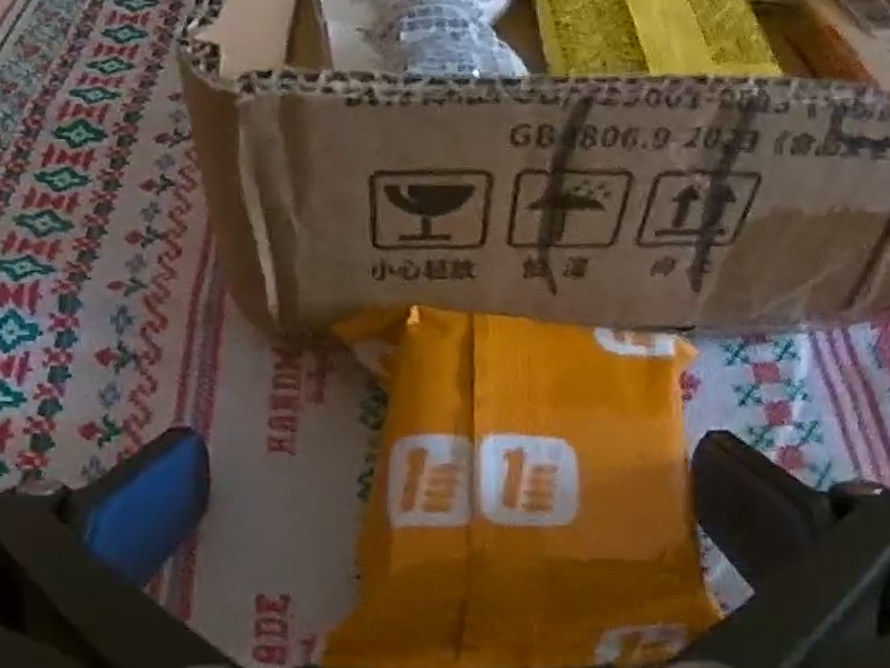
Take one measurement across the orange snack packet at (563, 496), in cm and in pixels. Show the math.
Physical size: about 5.2 cm
Edge pixels: (372, 487), (691, 503)
Size in pixels = sqrt((691 - 372)^2 + (503 - 487)^2) = 319 px
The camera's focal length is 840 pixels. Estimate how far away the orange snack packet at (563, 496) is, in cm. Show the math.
Depth = focal length * physical size / size in pixels = 840 * 5.2 / 319 = 13.7 cm
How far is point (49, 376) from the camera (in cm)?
16.8
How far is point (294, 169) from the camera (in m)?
0.134
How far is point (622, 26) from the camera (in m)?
0.221
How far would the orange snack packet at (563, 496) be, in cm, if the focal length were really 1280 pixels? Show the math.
Depth = focal length * physical size / size in pixels = 1280 * 5.2 / 319 = 20.9 cm
